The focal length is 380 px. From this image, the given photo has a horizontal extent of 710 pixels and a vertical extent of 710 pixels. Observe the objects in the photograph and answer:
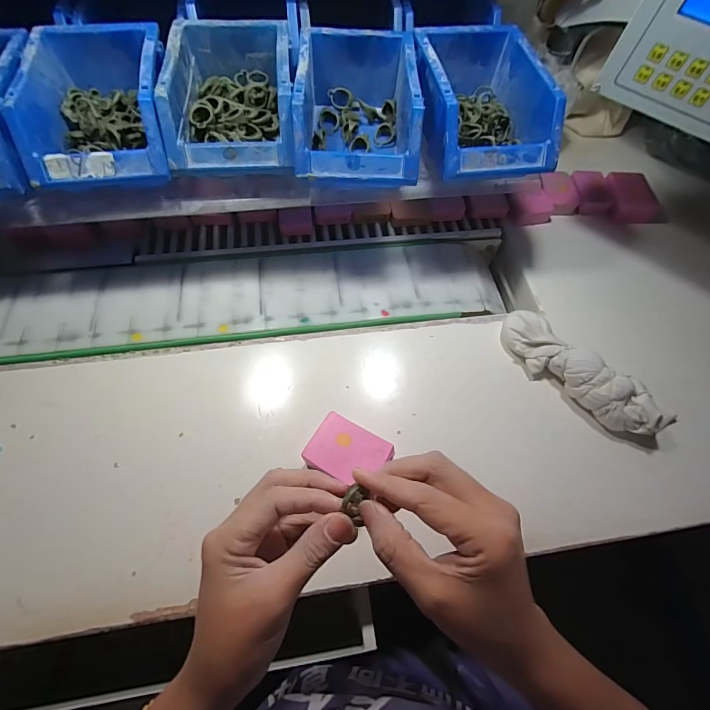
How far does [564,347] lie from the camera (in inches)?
16.36

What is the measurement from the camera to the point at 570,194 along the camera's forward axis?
21.91 inches

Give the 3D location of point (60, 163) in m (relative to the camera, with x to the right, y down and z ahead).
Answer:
(-0.271, -0.176, 0.347)

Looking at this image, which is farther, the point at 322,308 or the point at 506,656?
the point at 322,308

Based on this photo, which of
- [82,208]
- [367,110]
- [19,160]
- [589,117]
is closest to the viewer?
[19,160]

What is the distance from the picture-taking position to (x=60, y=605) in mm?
315

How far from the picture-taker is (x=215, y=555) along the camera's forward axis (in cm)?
21.3

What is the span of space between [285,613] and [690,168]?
2.719 feet

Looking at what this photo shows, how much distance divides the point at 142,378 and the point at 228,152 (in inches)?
9.91

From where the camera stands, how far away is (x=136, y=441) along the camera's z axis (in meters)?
0.38

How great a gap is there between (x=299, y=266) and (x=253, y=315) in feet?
0.30

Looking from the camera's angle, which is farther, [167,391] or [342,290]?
[342,290]

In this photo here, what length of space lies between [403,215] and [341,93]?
0.536 ft

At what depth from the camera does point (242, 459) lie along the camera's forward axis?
1.236ft

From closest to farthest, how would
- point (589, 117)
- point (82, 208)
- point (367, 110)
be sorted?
point (82, 208)
point (367, 110)
point (589, 117)

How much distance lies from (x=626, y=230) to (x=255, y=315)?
21.09 inches

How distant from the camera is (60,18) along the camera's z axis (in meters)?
0.41

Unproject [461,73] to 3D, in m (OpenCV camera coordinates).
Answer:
(0.131, -0.345, 0.461)

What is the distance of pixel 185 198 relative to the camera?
0.39 meters

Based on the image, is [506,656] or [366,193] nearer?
[506,656]

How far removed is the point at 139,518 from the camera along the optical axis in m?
0.35

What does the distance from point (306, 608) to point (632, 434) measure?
386 mm

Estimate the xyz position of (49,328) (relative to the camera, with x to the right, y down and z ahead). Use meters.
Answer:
(-0.347, -0.030, 0.427)
